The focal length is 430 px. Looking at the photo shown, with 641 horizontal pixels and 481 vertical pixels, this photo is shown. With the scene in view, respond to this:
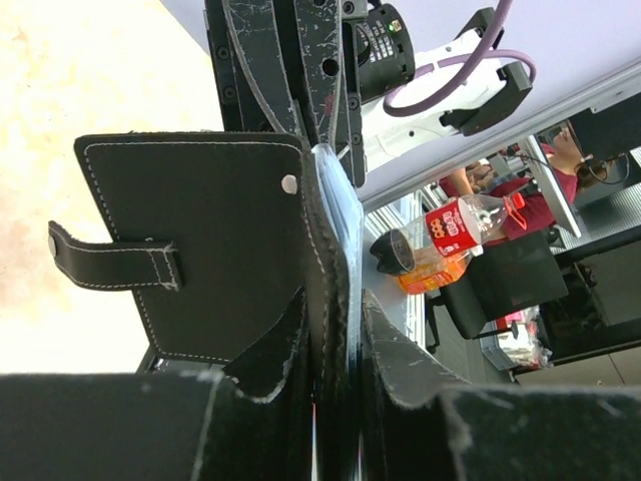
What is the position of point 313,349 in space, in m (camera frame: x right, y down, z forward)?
(-0.001, 0.024, 0.097)

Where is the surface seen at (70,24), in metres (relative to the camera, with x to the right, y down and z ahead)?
(-0.320, -0.277, 0.561)

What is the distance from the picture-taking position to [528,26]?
72.4 centimetres

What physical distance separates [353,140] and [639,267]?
5.272 m

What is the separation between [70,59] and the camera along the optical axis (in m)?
0.539

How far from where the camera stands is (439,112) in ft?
1.607

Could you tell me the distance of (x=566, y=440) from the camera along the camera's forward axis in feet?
0.101

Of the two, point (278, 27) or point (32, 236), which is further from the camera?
point (32, 236)

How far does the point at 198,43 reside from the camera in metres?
0.777

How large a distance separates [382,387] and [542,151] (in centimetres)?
112.7

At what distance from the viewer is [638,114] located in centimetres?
87.9

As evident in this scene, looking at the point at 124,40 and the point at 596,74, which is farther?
the point at 596,74

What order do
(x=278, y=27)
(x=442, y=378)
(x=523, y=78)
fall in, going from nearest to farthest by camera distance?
(x=442, y=378) → (x=278, y=27) → (x=523, y=78)

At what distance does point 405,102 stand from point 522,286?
8.967 ft

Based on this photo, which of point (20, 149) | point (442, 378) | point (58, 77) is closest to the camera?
point (442, 378)

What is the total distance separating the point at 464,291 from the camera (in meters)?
2.722

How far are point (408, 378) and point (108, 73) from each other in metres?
0.633

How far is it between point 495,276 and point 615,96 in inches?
83.94

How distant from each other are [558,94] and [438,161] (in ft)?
0.842

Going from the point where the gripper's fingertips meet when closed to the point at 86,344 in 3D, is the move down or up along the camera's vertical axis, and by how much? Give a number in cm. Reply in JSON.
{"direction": "down", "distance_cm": 8.1}

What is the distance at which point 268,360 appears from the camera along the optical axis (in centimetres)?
8.6

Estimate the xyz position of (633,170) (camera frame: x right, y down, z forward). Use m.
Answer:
(3.357, -0.746, 4.467)

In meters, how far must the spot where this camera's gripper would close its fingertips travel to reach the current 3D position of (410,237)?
0.850

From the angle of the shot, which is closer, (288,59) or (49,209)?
(288,59)

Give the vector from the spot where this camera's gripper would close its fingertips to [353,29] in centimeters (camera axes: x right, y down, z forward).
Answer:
(1.2, -13.0, 7.7)

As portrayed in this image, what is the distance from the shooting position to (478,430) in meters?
0.032

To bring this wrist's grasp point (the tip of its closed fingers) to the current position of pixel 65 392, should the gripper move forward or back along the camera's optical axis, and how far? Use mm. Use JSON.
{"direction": "back", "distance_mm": 114}
